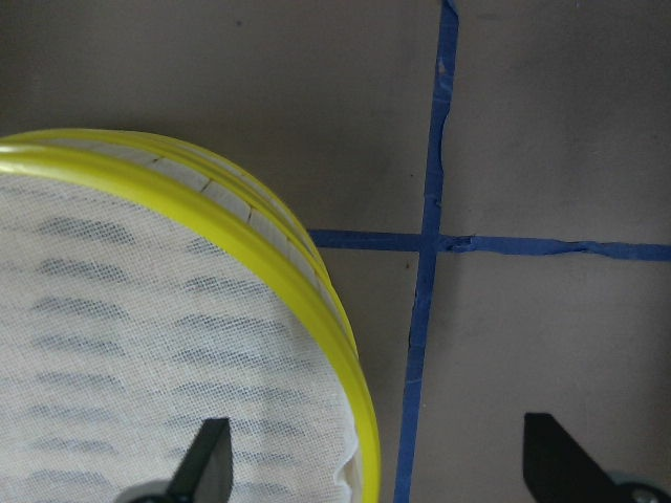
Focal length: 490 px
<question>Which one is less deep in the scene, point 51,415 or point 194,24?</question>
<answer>Point 51,415.</answer>
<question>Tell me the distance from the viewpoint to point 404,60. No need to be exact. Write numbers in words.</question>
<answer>Twenty-five centimetres.</answer>
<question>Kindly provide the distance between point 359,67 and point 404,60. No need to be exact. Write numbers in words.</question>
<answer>Two centimetres.</answer>
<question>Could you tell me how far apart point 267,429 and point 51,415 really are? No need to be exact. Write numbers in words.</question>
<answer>Eight centimetres.</answer>
